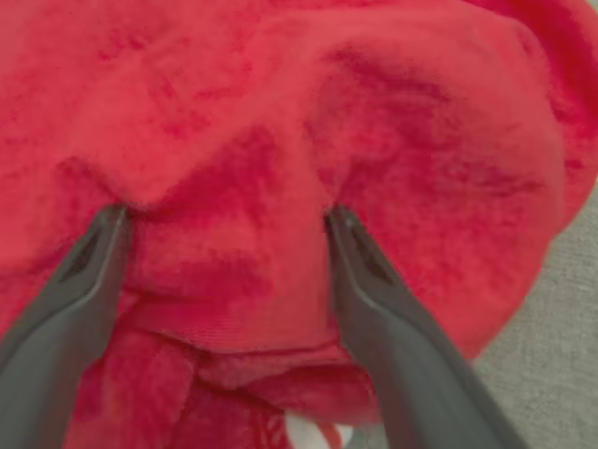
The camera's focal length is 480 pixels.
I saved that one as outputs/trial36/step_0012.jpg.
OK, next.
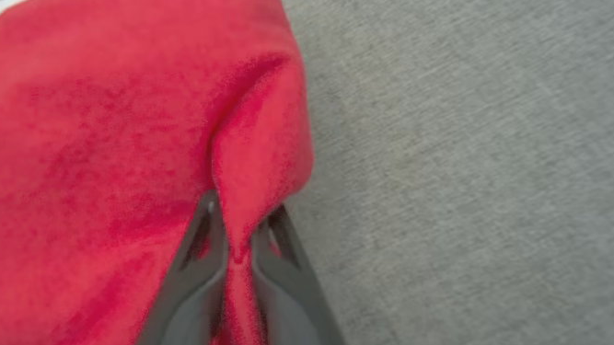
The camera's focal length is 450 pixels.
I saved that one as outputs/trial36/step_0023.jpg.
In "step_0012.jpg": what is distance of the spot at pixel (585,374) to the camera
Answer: roughly 139 mm
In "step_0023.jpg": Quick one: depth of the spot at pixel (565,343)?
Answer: roughly 116 mm
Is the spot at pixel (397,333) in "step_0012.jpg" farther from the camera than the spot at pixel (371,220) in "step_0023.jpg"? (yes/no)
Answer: no
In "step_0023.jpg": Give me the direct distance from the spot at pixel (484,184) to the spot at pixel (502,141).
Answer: roughly 14 mm
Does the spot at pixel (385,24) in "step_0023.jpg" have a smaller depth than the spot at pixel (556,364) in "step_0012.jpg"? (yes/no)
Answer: no
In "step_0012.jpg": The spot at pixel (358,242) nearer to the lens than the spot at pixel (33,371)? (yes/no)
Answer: no
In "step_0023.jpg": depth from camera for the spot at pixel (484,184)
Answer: roughly 134 mm
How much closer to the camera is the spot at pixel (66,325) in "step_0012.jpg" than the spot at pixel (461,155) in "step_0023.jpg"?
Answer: 66 mm
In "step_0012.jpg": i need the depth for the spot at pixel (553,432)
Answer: roughly 131 mm
